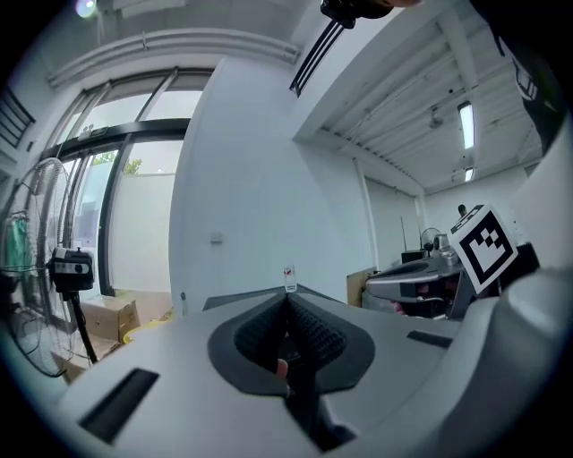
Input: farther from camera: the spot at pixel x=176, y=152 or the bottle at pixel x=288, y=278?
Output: The spot at pixel x=176, y=152
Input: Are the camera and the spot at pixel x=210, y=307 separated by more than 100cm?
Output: Nope
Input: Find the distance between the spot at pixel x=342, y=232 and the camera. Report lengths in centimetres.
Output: Around 161cm
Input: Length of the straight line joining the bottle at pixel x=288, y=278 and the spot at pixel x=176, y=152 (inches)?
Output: Around 73in
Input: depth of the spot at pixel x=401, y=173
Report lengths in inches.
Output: Around 105in
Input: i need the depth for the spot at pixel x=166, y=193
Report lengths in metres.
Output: Around 1.17m
